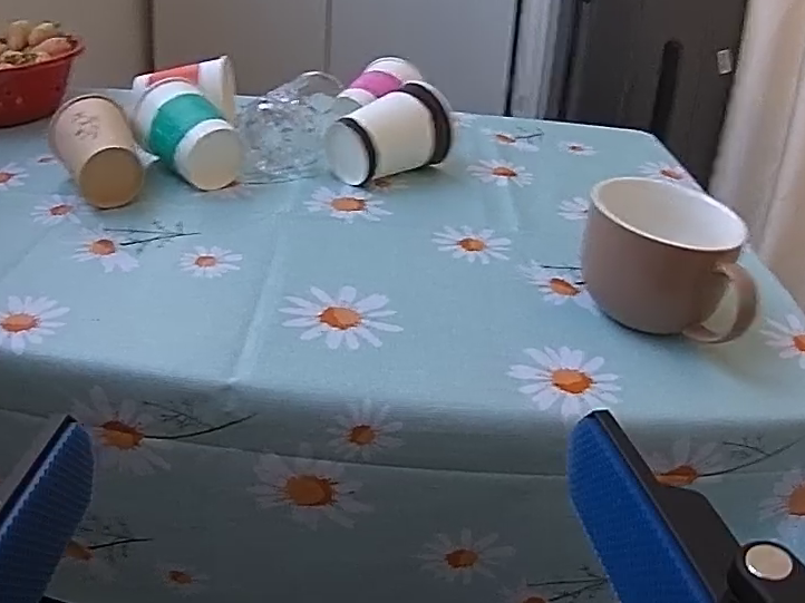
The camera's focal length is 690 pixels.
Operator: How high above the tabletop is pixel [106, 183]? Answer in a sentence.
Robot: Its height is 21 millimeters.
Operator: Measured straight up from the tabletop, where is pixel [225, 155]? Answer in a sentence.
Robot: Its height is 27 millimeters.
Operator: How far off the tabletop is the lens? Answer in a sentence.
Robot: It's 222 millimeters up.
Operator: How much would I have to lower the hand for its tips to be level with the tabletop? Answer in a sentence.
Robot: I'd estimate 128 millimeters.
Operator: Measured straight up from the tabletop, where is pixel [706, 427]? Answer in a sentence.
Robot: It's 0 millimeters up.
